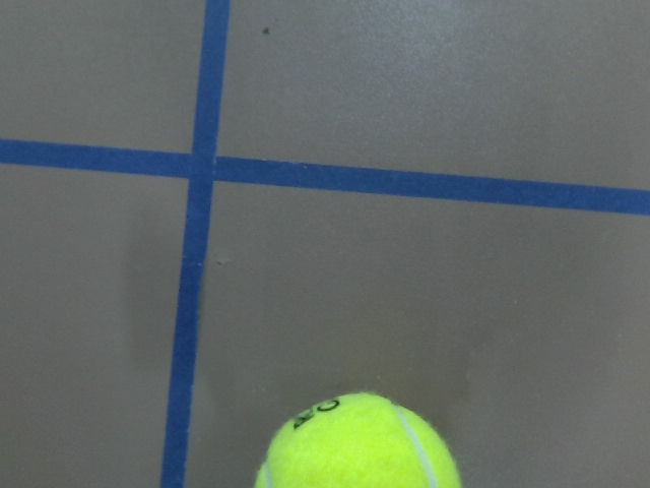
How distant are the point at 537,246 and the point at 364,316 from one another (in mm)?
76

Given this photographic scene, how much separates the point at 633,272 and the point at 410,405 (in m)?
0.10

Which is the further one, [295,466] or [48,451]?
[48,451]

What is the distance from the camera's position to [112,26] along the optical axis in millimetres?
193

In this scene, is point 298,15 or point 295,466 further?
point 298,15

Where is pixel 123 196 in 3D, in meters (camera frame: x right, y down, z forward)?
(-0.084, -0.019, 0.194)

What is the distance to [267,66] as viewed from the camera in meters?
0.19

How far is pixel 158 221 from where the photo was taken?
194 mm

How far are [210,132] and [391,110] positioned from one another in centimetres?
7.5

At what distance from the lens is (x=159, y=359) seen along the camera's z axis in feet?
0.64

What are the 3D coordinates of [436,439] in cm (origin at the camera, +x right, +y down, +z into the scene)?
(3.7, 6.5, 15.5)

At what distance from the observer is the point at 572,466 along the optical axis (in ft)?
0.63

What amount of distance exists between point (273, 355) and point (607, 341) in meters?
0.14

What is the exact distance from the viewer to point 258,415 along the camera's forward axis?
0.638 feet

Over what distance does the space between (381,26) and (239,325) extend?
0.14 metres

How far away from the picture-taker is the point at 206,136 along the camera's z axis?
7.59 inches

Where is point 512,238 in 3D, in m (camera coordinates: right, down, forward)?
(0.076, -0.002, 0.191)

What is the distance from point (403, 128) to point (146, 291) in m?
0.12

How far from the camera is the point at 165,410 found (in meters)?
0.20

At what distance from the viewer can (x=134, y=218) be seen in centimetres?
19.4
